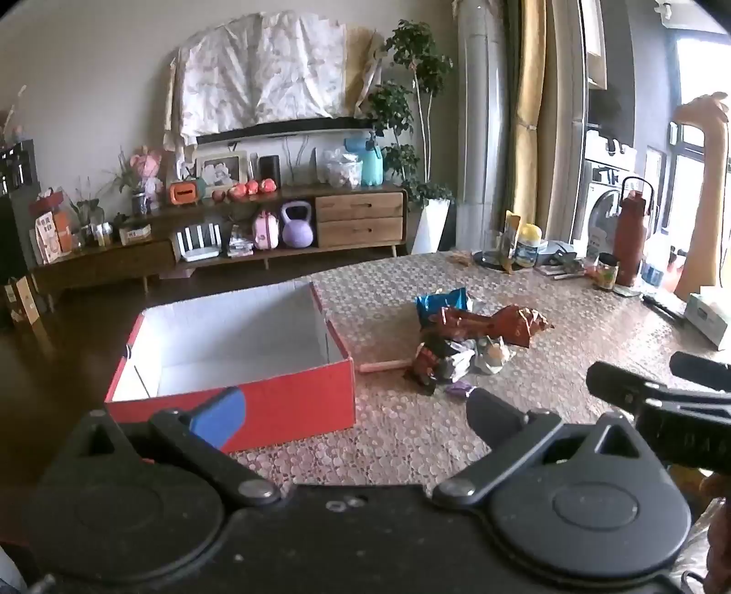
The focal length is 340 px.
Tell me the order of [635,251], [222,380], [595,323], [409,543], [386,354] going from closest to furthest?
1. [409,543]
2. [222,380]
3. [386,354]
4. [595,323]
5. [635,251]

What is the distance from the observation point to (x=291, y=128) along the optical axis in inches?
70.27

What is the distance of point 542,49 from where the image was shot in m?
1.27

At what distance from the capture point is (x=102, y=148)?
1567 millimetres

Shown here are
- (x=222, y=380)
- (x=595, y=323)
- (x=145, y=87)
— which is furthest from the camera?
(x=145, y=87)

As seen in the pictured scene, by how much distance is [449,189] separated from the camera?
2081mm

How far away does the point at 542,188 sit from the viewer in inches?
67.49

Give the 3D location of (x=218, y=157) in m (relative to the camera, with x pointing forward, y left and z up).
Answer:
(1.837, 0.870, 0.958)

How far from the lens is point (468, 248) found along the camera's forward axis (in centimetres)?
210.0

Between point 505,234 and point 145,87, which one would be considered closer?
point 505,234

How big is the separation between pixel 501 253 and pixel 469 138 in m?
1.33

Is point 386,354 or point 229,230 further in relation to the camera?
point 229,230

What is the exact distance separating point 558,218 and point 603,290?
1250mm

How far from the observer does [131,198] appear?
162.6cm

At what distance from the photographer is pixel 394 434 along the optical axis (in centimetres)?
39.6

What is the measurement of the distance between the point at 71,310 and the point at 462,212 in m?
2.67

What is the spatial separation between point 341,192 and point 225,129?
813 mm

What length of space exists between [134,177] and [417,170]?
70.28 inches

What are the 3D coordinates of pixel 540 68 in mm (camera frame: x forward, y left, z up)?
(1340, -1020, 1364)

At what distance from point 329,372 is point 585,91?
202.8 cm

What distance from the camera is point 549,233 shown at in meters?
1.79

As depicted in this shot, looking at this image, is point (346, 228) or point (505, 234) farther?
point (346, 228)

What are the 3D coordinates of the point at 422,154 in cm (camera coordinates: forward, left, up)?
(193.5, -39.8, 97.7)
